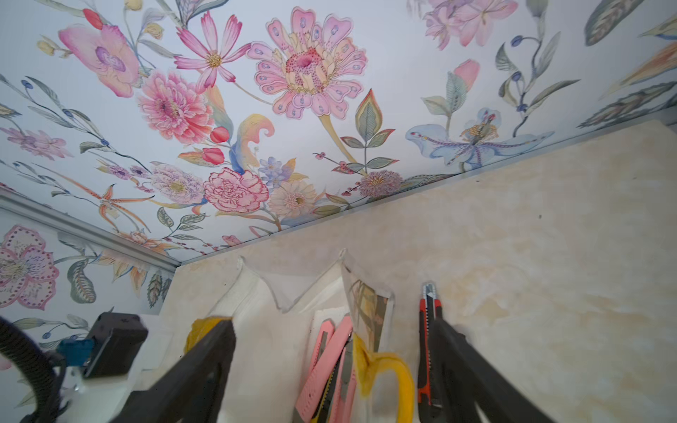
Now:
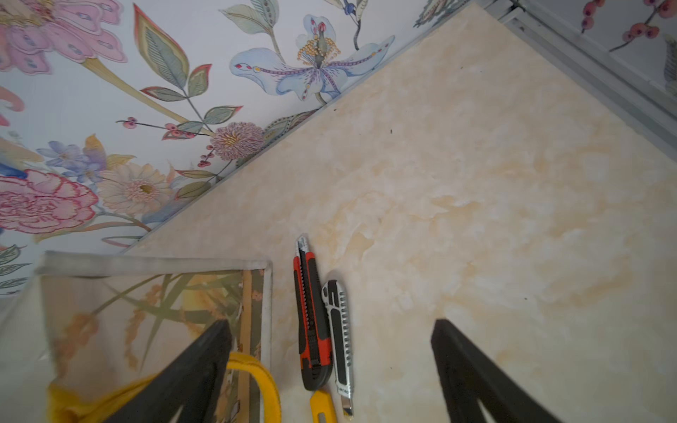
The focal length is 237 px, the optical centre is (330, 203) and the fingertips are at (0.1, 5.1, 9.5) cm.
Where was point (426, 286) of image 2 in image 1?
[569, 378]
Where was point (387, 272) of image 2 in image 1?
[522, 348]
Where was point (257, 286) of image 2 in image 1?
[380, 311]
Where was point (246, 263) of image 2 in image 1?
[375, 288]
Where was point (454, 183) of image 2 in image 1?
[615, 288]
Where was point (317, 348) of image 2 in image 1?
[439, 390]
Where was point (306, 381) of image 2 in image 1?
[424, 416]
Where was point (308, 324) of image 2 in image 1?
[430, 364]
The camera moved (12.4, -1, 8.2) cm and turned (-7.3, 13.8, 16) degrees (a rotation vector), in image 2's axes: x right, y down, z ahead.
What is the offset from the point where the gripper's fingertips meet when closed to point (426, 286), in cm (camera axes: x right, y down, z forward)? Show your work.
Match in image 1: (569, 378)
Lens distortion: small
Corrected for the turn = (569, 378) rotated by (7.3, -13.8, -16) degrees = (490, 262)
Shift in x = 490 - 426 = 64 px
Pixels from centre = 490 - 330 = 160 px
Depth = (focal length * move right - pixels from centre * move ahead) / shift = (237 * 12.4 - 160 * 8.2) / 64 = (2938.8 - 1312) / 64 = 1626.8 / 64 = 25.4 cm
Right of the camera ~ 10.4 cm
Down from the camera ~ 8.3 cm
From the fingertips = (right, down, depth) - fingertips = (10.4, 8.3, 25.4) - (0.1, 5.1, 9.5) = (10.3, 3.2, 15.9) cm
Would the fingertips close on that exact spot? no
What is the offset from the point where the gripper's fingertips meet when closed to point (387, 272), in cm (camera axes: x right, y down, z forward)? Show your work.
Match in image 1: (522, 348)
Lens distortion: small
Corrected for the turn = (522, 348) rotated by (7.3, -13.8, -16) degrees = (457, 253)
Shift in x = 457 - 387 = 70 px
Pixels from centre = 457 - 330 = 127 px
Depth = (focal length * move right - pixels from centre * move ahead) / shift = (237 * 12.4 - 127 * 8.2) / 70 = (2938.8 - 1041.4) / 70 = 1897.4 / 70 = 27.1 cm
Right of the camera ~ 6.5 cm
Down from the camera ~ 7.4 cm
From the fingertips = (right, down, depth) - fingertips = (6.5, 7.4, 27.1) - (0.1, 5.1, 9.5) = (6.4, 2.3, 17.6) cm
Would the fingertips close on that exact spot? no
